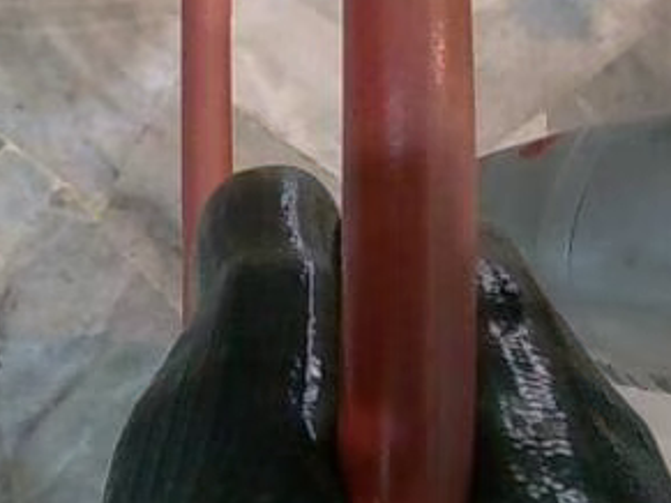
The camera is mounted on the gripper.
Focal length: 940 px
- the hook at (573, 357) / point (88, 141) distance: not in view
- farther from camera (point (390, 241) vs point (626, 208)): point (626, 208)
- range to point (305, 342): 0.066 metres
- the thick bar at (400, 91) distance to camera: 0.062 metres
